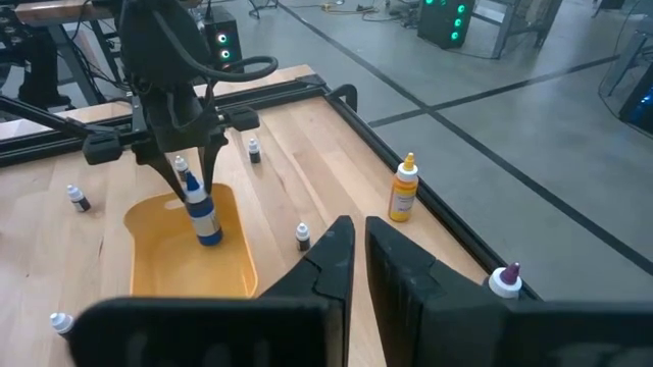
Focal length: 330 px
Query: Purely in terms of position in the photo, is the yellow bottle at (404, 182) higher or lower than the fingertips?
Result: higher
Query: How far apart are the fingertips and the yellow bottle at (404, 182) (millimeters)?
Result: ~371 mm
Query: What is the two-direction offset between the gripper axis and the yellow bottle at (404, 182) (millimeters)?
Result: 101 mm right; 108 mm down
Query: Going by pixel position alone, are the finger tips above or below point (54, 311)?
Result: above
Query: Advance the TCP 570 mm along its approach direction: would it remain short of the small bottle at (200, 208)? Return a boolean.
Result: false
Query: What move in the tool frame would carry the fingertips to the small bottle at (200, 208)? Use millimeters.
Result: 168 mm left; 122 mm down; 285 mm forward
